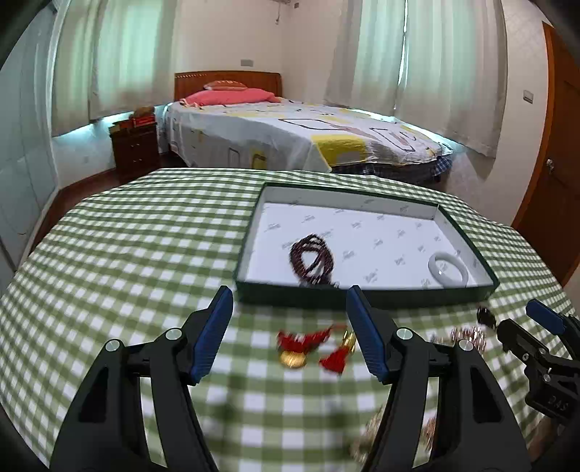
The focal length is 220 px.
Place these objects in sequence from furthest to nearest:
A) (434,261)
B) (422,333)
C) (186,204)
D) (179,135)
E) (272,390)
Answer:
(179,135), (186,204), (434,261), (422,333), (272,390)

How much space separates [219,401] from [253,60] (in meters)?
3.034

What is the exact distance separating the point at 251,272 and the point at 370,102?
6.406ft

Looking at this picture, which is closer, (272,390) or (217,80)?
(272,390)

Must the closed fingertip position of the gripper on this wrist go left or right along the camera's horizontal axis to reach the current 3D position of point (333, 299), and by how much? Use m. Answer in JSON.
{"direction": "right", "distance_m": 0.039}

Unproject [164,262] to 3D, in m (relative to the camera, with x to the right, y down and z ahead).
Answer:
(-0.153, 0.034, 0.239)

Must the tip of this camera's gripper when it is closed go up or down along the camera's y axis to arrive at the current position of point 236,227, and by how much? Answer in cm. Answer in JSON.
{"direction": "up", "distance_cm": 4.4}

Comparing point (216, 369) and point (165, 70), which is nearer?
point (216, 369)

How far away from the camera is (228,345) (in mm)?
169

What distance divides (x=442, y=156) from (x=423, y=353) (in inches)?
65.36

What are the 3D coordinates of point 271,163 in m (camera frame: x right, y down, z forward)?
(-0.059, -0.219, 0.669)

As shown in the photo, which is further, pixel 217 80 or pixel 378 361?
pixel 217 80

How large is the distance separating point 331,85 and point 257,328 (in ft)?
7.654

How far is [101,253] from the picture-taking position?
0.233 meters

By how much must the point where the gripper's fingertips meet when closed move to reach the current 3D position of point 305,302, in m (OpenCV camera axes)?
(0.014, 0.029, 0.071)

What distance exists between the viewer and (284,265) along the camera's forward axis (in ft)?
0.834

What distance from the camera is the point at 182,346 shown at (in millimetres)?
67

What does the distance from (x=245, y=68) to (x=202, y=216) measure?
2.697 meters

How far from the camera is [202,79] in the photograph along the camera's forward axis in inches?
72.48

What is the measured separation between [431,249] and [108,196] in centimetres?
63.4

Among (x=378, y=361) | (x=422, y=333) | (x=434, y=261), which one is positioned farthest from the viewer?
(x=434, y=261)

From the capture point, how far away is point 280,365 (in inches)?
6.28

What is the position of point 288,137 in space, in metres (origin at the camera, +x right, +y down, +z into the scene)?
(-0.007, -0.271, 0.586)

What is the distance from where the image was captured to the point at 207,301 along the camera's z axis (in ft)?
0.670

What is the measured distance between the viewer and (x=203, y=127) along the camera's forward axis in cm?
102.7

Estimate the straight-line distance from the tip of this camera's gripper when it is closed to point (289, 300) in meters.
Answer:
0.074

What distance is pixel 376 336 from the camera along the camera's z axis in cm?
7.5
